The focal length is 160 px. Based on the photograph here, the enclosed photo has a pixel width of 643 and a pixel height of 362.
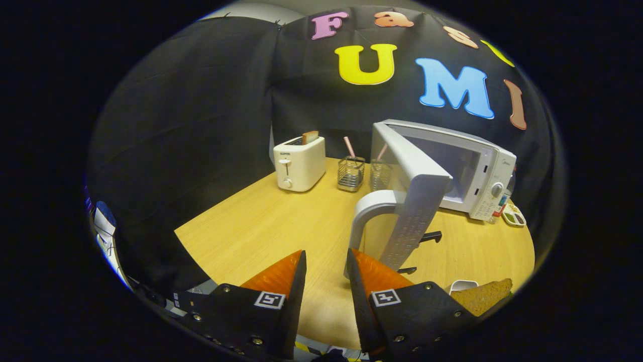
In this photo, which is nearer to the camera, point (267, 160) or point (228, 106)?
point (228, 106)

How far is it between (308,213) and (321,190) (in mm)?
137

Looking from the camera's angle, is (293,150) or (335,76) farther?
(335,76)

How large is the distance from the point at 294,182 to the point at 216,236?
29.8 cm

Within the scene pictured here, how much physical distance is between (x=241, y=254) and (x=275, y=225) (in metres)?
0.124

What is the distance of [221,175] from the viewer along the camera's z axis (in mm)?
733

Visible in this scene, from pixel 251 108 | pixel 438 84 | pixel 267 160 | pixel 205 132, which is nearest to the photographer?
pixel 438 84

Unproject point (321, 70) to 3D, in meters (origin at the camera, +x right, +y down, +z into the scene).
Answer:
(-0.023, -0.692, 0.642)

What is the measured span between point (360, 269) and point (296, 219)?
323 millimetres

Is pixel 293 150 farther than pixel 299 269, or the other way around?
pixel 293 150

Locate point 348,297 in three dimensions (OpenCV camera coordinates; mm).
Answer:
(36, 202, 207)

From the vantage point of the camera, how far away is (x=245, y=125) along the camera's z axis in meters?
0.758

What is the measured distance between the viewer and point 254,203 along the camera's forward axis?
496 mm

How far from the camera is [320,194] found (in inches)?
20.98

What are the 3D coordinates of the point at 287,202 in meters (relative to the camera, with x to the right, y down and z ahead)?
(-0.121, 0.052, 0.498)

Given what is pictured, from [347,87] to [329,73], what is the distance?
140 millimetres

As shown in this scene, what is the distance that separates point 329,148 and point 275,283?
81.4cm

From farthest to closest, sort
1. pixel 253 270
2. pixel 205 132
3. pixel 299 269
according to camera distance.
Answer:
pixel 205 132, pixel 253 270, pixel 299 269

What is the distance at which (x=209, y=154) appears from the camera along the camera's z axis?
639 mm

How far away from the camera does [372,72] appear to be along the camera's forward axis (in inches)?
21.72

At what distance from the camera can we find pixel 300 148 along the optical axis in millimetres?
459

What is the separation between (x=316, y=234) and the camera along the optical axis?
36.3 centimetres

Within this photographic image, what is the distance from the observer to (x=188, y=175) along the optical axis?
1.871 feet
